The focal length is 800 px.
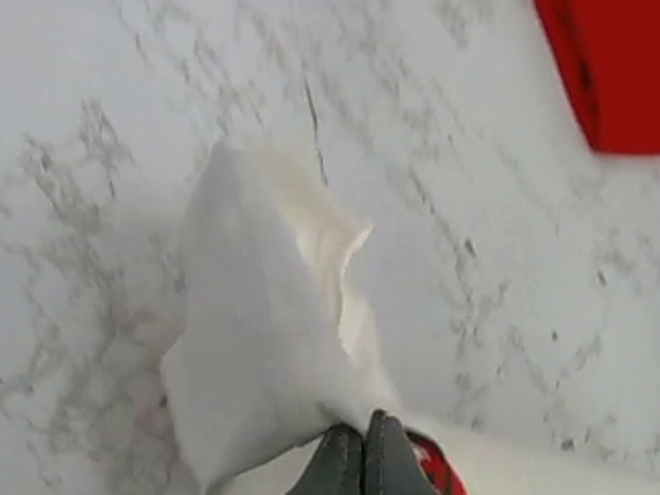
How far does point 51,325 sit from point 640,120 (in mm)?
526

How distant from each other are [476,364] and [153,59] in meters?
0.303

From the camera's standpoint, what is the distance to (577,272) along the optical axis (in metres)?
0.634

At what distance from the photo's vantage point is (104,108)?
521 millimetres

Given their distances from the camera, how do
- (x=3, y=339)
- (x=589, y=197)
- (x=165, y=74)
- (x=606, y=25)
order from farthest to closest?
(x=606, y=25) → (x=589, y=197) → (x=165, y=74) → (x=3, y=339)

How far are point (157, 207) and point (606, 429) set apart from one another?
36.4 cm

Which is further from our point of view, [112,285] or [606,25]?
[606,25]

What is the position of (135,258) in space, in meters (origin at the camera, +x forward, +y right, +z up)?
(0.489, -0.117, -0.008)

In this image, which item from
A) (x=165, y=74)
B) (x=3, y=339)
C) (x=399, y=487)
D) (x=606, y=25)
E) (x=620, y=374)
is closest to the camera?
(x=399, y=487)

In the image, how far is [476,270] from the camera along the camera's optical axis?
593 mm

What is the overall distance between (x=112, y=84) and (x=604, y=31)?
1.445 ft

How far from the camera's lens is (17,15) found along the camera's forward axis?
522mm

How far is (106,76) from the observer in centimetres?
53.1

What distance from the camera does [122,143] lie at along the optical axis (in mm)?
516

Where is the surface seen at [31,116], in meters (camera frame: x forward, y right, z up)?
(0.499, -0.179, 0.077)

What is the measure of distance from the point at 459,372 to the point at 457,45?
28.5 centimetres

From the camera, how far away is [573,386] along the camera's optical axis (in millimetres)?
588

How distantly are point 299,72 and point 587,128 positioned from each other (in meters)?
0.266

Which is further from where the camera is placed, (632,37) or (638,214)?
(632,37)

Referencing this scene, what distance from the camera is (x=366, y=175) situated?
23.06 inches

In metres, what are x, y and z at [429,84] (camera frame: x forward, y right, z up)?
(0.647, 0.080, 0.128)

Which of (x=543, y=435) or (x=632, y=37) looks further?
(x=632, y=37)

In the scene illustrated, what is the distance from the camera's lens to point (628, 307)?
2.111 ft
